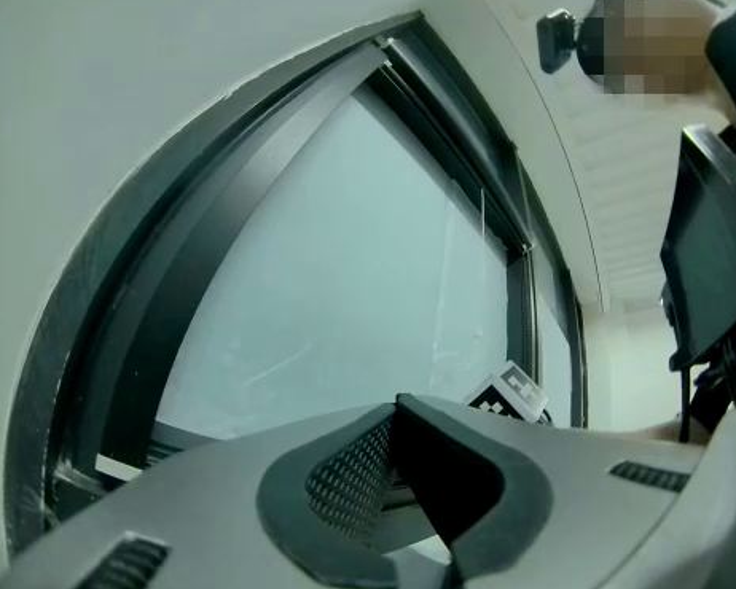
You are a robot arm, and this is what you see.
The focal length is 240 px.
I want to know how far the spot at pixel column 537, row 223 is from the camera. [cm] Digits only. 147.7
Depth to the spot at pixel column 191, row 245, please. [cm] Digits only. 17.7
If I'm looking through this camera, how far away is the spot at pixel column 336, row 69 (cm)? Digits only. 30.9
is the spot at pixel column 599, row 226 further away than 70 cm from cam Yes
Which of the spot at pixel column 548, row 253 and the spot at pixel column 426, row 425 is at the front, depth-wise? spot at pixel column 426, row 425
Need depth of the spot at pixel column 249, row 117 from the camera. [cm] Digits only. 21.3
